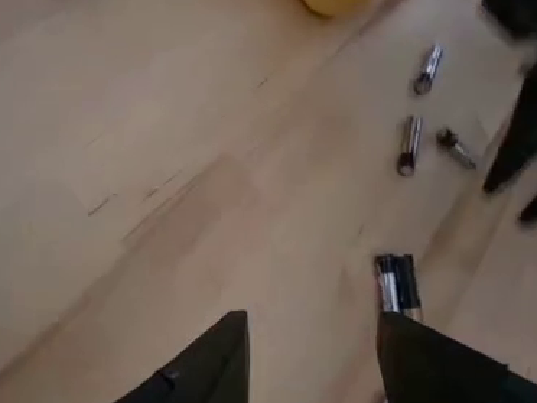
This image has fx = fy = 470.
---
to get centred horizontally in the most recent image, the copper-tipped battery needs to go left.
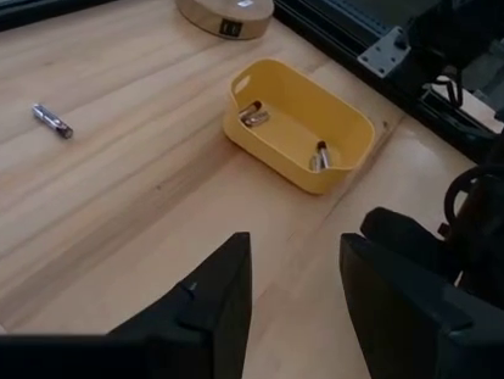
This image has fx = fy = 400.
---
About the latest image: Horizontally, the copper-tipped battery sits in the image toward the left.
